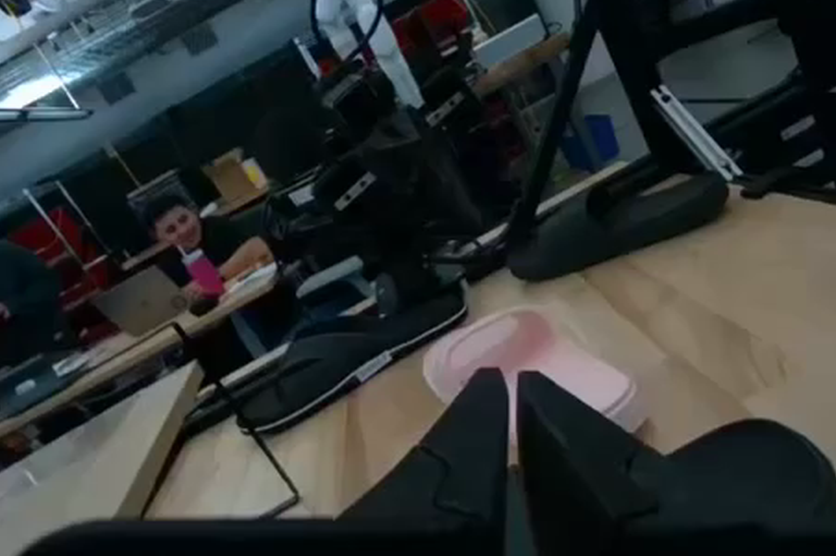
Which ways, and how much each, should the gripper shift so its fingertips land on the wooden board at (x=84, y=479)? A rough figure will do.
22 cm to the left, 16 cm down, 18 cm forward
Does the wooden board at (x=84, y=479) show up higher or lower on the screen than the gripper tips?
lower
